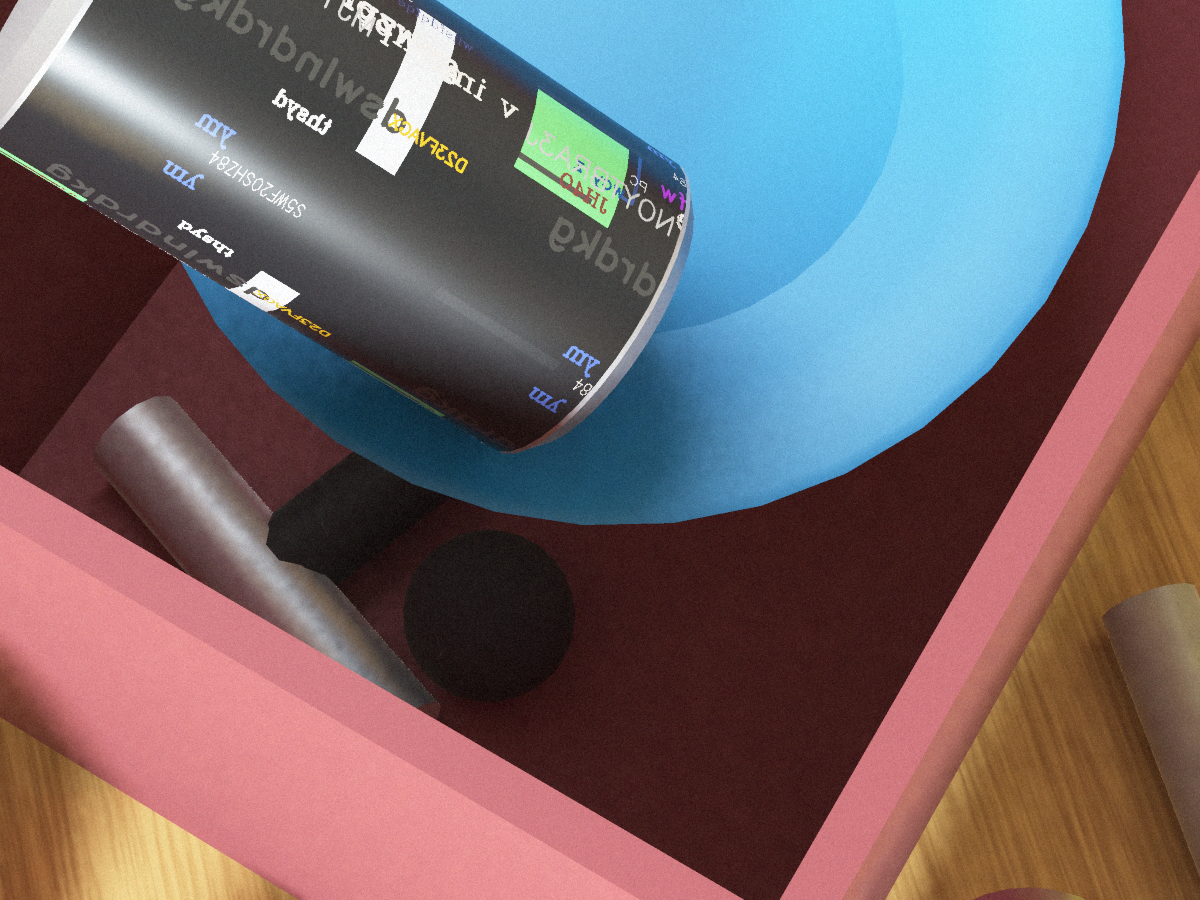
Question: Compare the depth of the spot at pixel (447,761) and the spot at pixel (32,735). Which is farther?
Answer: spot at pixel (32,735)

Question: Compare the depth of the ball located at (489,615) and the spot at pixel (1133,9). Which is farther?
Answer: spot at pixel (1133,9)

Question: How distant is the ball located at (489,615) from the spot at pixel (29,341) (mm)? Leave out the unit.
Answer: 138

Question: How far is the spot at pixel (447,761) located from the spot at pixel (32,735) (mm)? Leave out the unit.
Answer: 259

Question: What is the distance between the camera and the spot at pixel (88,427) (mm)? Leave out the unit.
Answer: 650

